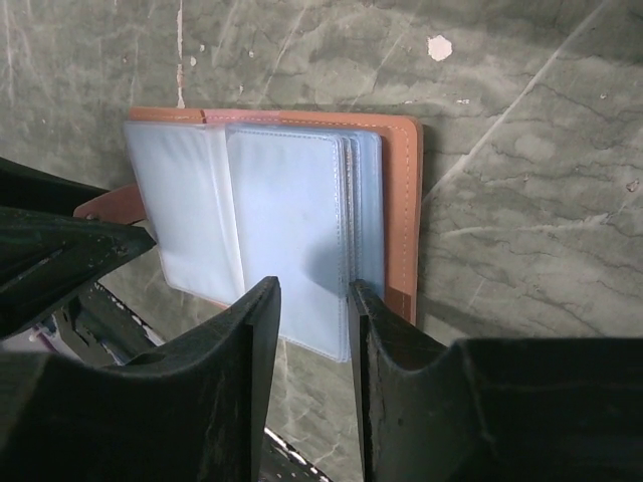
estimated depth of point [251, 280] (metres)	0.18
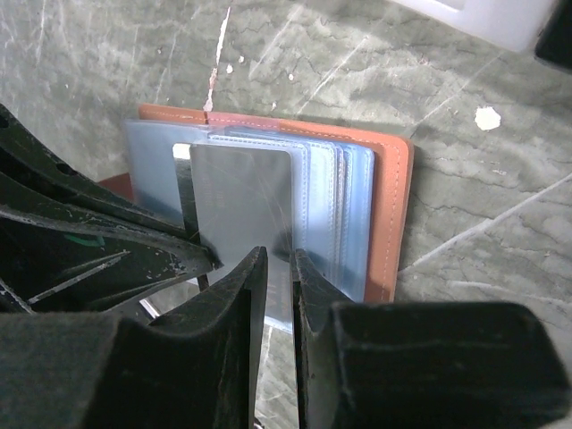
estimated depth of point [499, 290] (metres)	0.12
